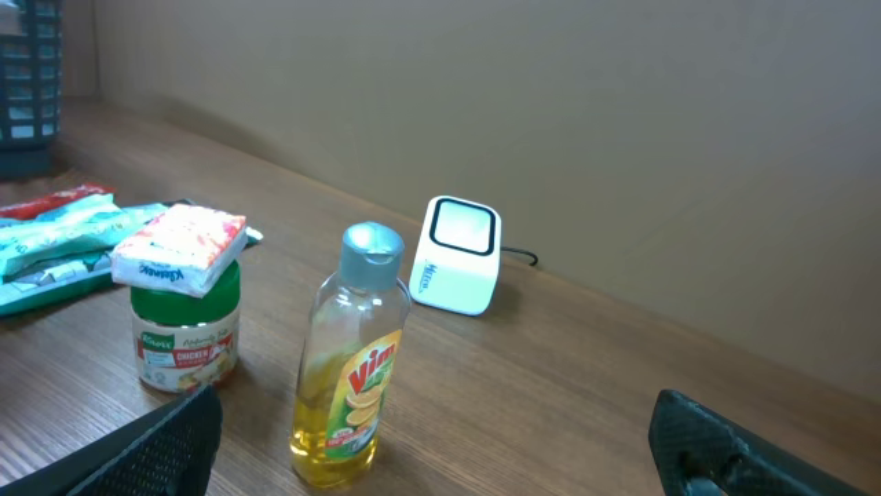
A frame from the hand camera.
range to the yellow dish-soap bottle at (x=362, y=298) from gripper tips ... 13.6 centimeters
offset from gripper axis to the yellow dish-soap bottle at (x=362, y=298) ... 3.8 centimeters to the left, 4.6 centimeters down
